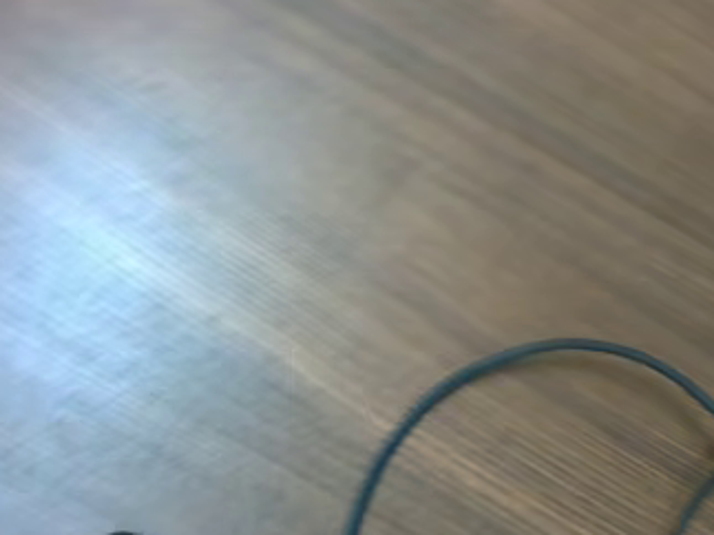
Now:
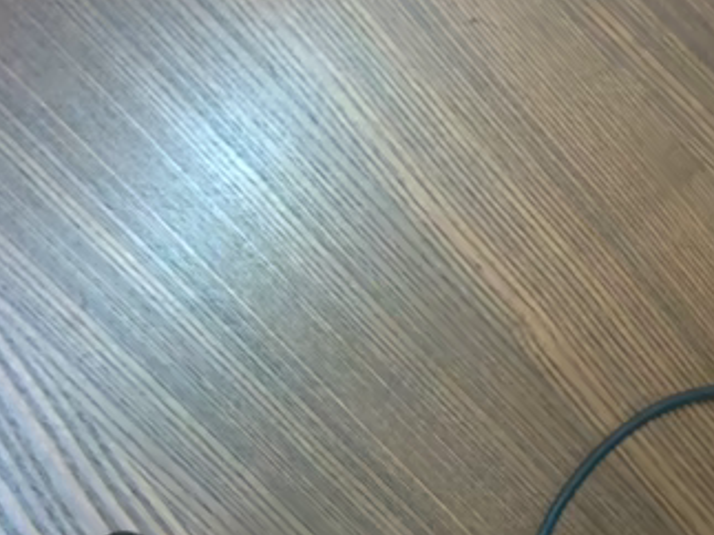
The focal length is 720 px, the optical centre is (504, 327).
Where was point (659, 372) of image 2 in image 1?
[423, 365]
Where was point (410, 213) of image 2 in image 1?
[133, 286]
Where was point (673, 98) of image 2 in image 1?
[372, 109]
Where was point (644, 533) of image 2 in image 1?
[447, 521]
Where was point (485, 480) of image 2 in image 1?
[274, 519]
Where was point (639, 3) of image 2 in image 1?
[317, 30]
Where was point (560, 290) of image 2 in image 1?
[304, 317]
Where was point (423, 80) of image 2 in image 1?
[116, 157]
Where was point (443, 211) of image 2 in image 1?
[166, 274]
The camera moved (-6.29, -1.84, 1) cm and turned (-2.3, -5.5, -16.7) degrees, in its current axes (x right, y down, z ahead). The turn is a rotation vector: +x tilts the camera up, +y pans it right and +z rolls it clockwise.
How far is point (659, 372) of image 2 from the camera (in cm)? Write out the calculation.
In image 1: (423, 365)
Lens distortion: small
Without the rotation = (423, 365) rotated by (2.3, 5.5, 16.7) degrees = (488, 322)
Shift in x = 488 - 659 = -171 px
Pixels from centre = 488 - 504 = -16 px
Depth = (focal length × move right - pixels from centre × move ahead) / shift = (720 × (-6.29) - (-16) × 1) / (-171) = (-4528.8 - (-16)) / (-171) = -4512.8 / (-171) = 26.4 cm
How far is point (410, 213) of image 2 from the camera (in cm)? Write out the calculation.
In image 1: (133, 286)
Lens distortion: small
Without the rotation = (133, 286) rotated by (2.3, 5.5, 16.7) degrees = (244, 168)
Shift in x = 244 - 410 = -166 px
Pixels from centre = 244 - 504 = -260 px
Depth = (focal length × move right - pixels from centre × move ahead) / shift = (720 × (-6.29) - (-260) × 1) / (-166) = (-4528.8 - (-260)) / (-166) = -4268.8 / (-166) = 25.7 cm
